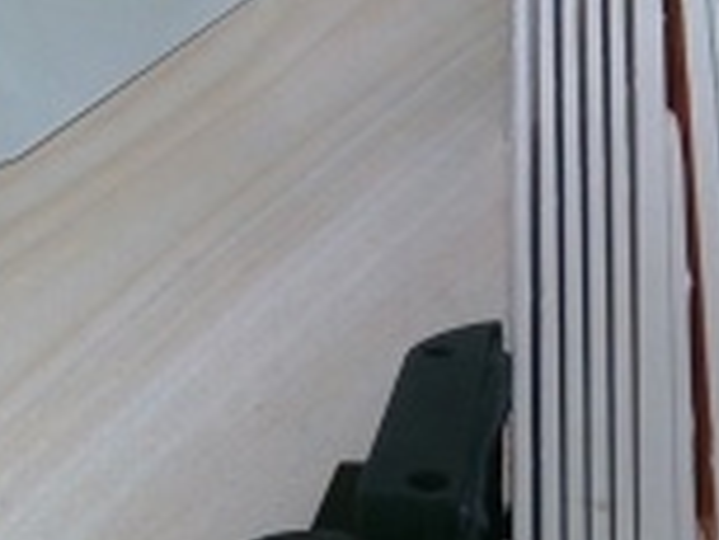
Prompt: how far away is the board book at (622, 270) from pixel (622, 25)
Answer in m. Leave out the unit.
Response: 0.022

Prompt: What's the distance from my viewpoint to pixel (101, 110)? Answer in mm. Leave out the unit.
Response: 255

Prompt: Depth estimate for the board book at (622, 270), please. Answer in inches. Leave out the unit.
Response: 3.4

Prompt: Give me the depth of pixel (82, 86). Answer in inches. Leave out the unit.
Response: 10.2

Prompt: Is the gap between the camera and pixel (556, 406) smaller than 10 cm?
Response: yes

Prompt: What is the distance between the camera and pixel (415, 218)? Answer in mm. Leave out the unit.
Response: 232

